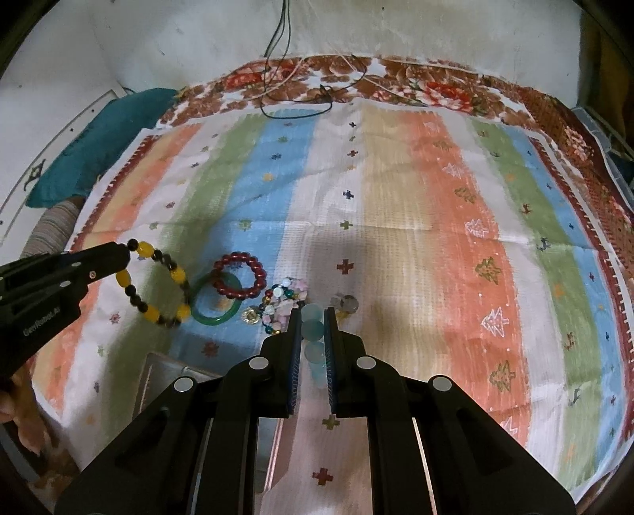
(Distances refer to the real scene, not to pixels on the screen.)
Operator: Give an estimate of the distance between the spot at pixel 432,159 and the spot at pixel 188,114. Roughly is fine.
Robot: ~75 centimeters
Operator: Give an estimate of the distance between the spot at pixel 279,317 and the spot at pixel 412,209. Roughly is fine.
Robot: ~23 centimeters
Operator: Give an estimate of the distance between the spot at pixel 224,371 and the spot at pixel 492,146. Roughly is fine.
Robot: ~65 centimeters
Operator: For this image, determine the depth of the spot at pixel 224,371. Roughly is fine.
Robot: ~23 centimeters
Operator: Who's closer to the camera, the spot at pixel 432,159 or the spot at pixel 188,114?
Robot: the spot at pixel 432,159
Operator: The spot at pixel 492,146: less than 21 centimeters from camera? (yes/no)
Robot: no
